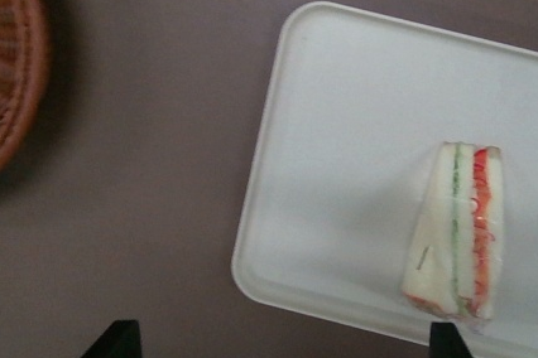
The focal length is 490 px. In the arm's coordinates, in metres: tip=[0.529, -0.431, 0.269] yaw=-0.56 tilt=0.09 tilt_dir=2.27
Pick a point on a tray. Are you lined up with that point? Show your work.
Tray: pixel (335, 165)
Where the gripper would land: (336, 188)
Error right in the image ≈ -0.001 m
Error up in the image ≈ 0.020 m
Image right, in the arm's axes = (cos(yaw), sin(yaw)) = (cos(-0.56), sin(-0.56)) = (0.847, -0.531)
Image up, in the arm's axes = (-sin(yaw), cos(yaw)) = (0.531, 0.847)
Move = error right × image right + error up × image up = -0.001 × (0.847, -0.531) + 0.020 × (0.531, 0.847) = (0.010, 0.017) m
Target = tip + move = (0.529, -0.431) + (0.010, 0.017) = (0.539, -0.414) m
Distance to move = √(0.010² + 0.017²) = 0.01972 m
Lined up (within 0.02 m)? 0.01972 < 0.02, so yes
